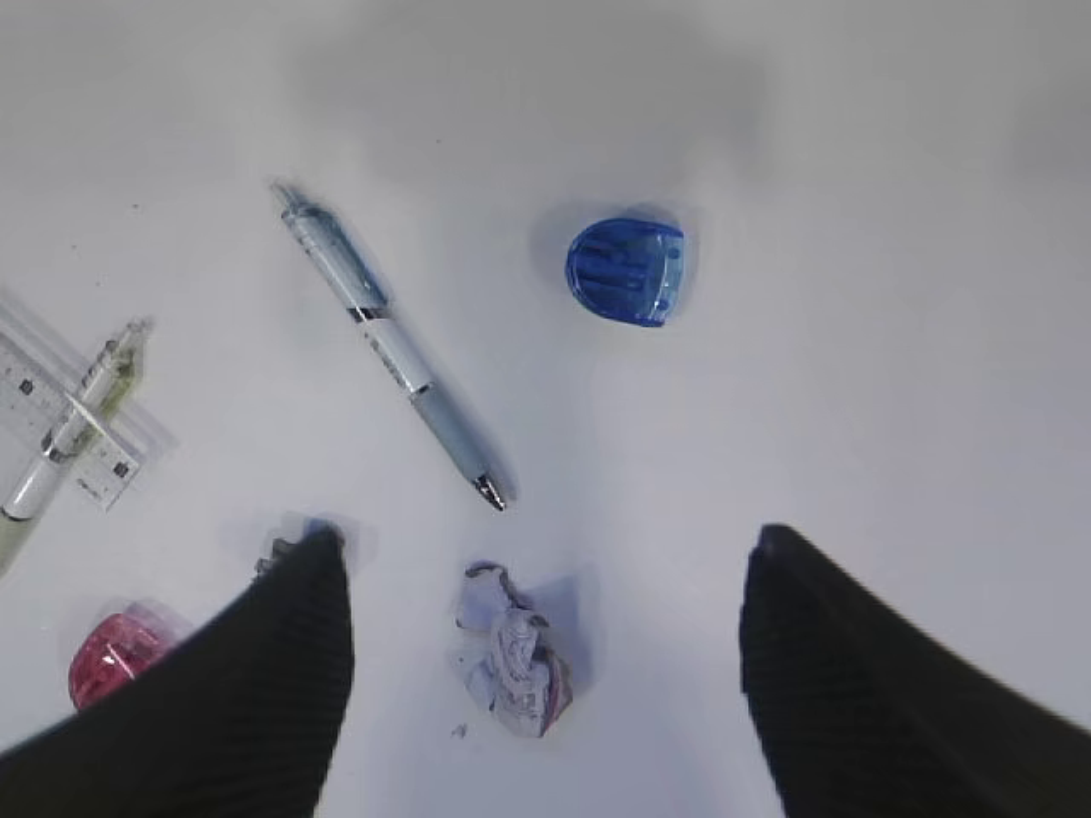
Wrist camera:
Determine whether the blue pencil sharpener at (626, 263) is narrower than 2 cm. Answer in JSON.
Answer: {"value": false}
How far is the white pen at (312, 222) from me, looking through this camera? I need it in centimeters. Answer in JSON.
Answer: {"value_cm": 31.3}
